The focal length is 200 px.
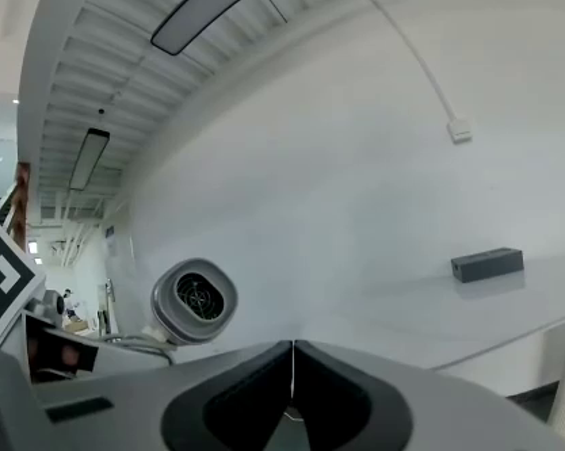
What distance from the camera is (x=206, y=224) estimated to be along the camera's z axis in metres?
1.389

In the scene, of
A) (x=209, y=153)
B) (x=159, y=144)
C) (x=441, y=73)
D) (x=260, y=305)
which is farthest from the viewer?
(x=159, y=144)

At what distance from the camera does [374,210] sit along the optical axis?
2.778 feet

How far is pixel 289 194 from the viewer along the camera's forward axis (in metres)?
1.065

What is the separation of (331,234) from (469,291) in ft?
2.150

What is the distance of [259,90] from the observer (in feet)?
3.950

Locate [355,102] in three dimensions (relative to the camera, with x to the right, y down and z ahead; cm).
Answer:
(35.4, -61.2, 89.5)

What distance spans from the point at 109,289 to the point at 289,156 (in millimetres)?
3266

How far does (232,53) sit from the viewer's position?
1.377 meters

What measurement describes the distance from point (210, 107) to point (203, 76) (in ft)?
1.346

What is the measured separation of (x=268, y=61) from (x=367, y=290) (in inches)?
59.60

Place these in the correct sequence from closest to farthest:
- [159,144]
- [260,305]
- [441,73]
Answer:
1. [441,73]
2. [260,305]
3. [159,144]

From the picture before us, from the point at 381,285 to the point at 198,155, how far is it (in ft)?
4.898

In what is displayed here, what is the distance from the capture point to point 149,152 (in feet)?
6.339

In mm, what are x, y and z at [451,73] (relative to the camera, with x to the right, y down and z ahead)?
(773, -719, 656)

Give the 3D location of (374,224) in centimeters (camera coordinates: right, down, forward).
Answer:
(40.2, -0.8, 84.4)

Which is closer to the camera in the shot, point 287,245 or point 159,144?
point 287,245

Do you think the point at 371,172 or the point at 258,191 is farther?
the point at 258,191

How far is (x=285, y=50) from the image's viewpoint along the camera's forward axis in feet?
3.681

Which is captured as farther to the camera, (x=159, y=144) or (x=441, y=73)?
(x=159, y=144)

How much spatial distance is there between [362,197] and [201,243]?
1.114 m

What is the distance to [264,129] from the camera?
1.163m

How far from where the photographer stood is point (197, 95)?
1565mm
